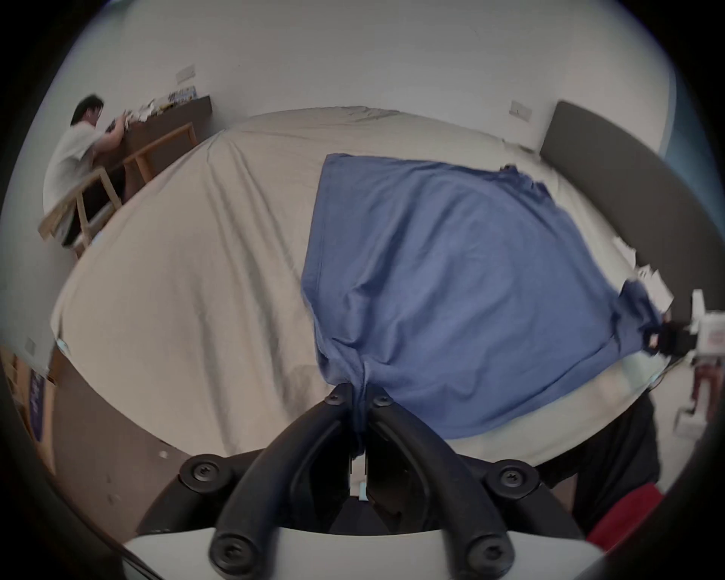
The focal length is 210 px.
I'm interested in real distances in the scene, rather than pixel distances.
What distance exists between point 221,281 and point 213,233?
0.338 feet

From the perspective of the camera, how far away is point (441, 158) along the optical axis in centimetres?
48.9

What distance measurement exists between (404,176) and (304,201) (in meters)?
0.20

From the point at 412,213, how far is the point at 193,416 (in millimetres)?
362

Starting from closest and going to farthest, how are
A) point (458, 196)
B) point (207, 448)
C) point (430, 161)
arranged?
point (207, 448)
point (458, 196)
point (430, 161)

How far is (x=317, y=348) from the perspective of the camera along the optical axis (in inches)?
7.04

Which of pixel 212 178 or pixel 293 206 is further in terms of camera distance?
pixel 212 178

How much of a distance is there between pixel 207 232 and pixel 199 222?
0.136 feet

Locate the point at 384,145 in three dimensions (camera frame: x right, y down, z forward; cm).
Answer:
(6.1, -40.9, 51.2)

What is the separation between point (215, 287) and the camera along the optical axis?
0.682 feet

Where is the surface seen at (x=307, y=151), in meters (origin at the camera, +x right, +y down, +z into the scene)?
(-0.138, -0.350, 0.456)

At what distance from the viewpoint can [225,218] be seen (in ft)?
0.92

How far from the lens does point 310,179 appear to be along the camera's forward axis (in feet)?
1.17

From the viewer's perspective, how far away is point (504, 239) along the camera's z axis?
297mm

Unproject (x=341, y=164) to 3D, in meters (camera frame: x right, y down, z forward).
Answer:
(-0.045, -0.262, 0.396)

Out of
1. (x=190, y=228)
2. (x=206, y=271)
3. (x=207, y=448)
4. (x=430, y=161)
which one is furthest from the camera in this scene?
(x=430, y=161)

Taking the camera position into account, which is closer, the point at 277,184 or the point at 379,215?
the point at 379,215

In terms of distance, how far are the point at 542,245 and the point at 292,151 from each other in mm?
602

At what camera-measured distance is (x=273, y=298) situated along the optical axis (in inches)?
8.22

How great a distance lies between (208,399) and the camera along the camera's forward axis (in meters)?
0.14

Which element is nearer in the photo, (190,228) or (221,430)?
(221,430)

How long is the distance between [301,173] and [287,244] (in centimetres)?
21.3

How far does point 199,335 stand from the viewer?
6.95 inches
